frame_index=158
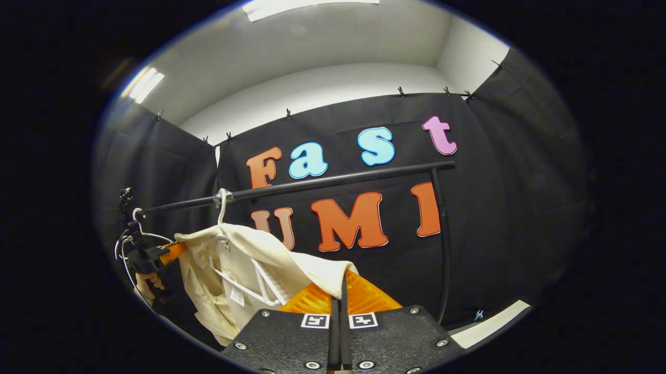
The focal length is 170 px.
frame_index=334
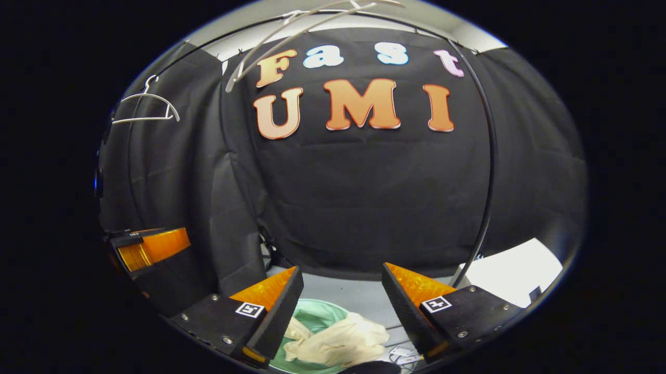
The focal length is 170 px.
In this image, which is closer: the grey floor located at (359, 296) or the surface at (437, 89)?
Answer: surface at (437, 89)
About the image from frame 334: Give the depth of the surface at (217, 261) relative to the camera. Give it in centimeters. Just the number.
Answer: 77.5
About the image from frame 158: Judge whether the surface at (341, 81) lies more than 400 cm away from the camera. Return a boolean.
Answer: false
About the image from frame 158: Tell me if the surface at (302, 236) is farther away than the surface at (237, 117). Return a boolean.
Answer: false
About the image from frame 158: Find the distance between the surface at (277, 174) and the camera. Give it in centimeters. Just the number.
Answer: 103.4
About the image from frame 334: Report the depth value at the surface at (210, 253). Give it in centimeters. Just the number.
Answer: 74.9
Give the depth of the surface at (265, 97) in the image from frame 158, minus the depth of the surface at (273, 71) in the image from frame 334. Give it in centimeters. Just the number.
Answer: 85.7
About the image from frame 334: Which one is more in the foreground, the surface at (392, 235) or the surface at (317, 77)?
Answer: surface at (317, 77)
